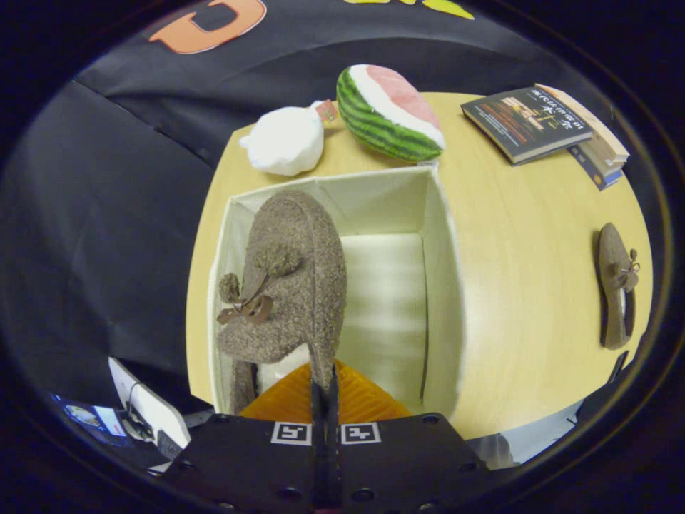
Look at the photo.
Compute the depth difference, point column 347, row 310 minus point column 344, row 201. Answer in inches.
I'd say 2.9 inches.

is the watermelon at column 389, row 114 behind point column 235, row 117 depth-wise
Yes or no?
No

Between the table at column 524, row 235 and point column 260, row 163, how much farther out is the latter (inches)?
3.2 inches more distance.

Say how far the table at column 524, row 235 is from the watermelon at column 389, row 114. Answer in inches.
About 11.0 inches apart.

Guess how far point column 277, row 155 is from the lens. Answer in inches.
Approximately 13.0 inches.

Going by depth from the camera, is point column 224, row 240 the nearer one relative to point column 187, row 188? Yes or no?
Yes

